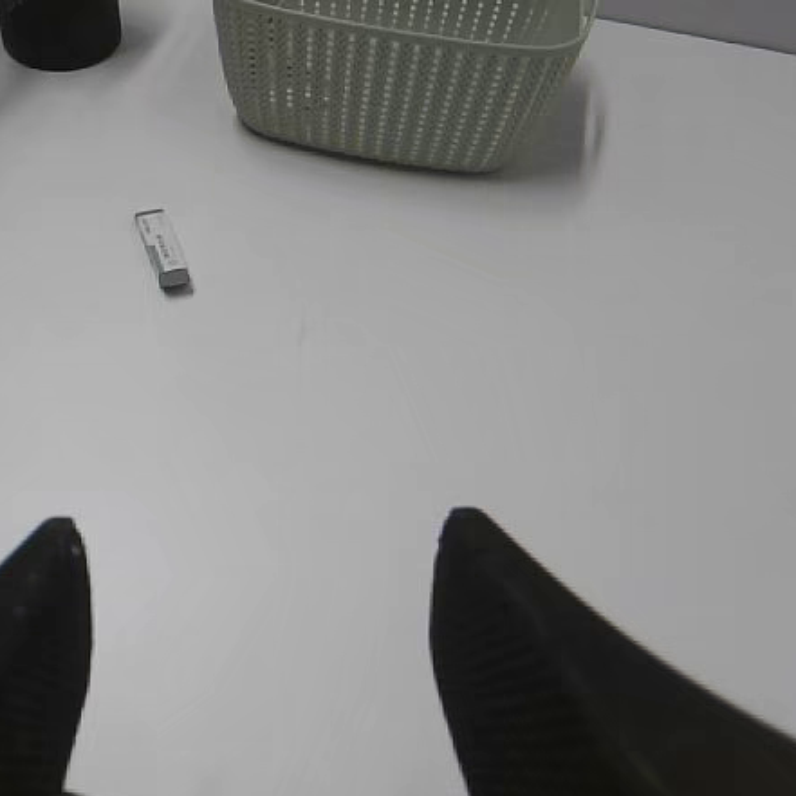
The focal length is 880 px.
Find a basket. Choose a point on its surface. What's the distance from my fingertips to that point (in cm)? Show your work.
Where the fingertips would meet: at (267, 586), depth ≈ 12.1 cm
Basket: at (410, 82), depth ≈ 46.8 cm
Ahead = object depth - fingertip depth = 46.8 - 12.1 = 34.7 cm
Right of the fingertips ≈ 7.2 cm
Down from the fingertips ≈ -19.3 cm
Total distance = √(ahead² + right² + down²) = √(34.7² + 7.2² + (-19.3)²) = 40.4 cm
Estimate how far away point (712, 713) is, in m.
0.074
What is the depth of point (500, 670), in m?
0.095
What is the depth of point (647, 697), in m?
0.077
